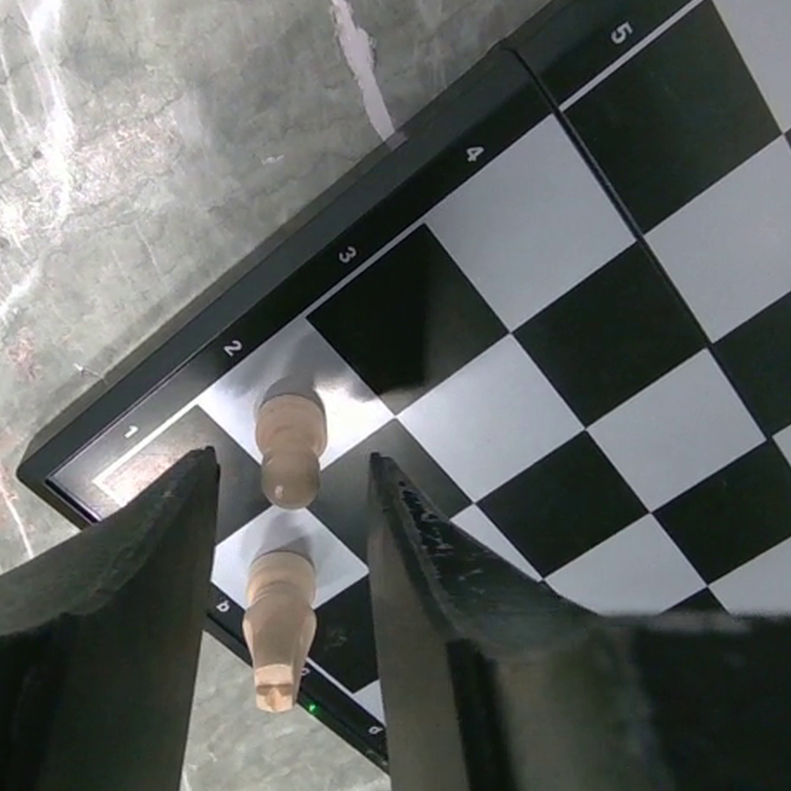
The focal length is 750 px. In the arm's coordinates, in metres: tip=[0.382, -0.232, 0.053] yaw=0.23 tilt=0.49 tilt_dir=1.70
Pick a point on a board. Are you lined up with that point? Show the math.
Board: at (668, 298)
Spot straight below the gripper: (292, 466)
Offset right in the picture: about 0.081 m
Offset up in the picture: about 0.029 m
Picture right, in the arm's axes = (cos(yaw), sin(yaw)) = (cos(0.23), sin(0.23)) = (0.974, 0.228)
Picture up, in the arm's axes = (-sin(yaw), cos(yaw)) = (-0.228, 0.974)
Move = offset right * picture right + offset up * picture up = 0.081 * (0.974, 0.228) + 0.029 * (-0.228, 0.974) = (0.072, 0.047) m
Goal = tip + move = (0.382, -0.232) + (0.072, 0.047) = (0.454, -0.185) m
Length of the move = sqrt(0.072^2 + 0.047^2) = 0.086 m
Lined up (within 0.02 m)? 0.086 >= 0.02, so no
